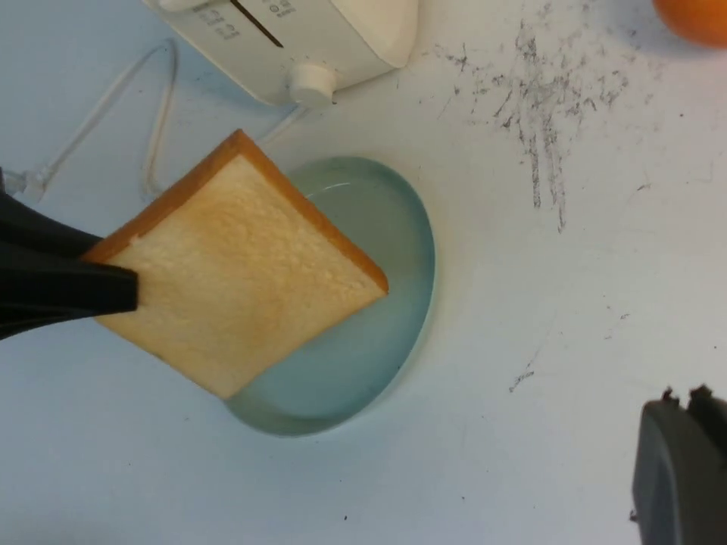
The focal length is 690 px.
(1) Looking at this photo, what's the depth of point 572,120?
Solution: 397 millimeters
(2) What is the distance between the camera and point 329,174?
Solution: 486 millimeters
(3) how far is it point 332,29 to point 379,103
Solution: 84 millimeters
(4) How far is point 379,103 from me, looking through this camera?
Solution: 498 millimeters
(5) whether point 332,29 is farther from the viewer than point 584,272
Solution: yes
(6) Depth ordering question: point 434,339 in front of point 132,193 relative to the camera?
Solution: yes
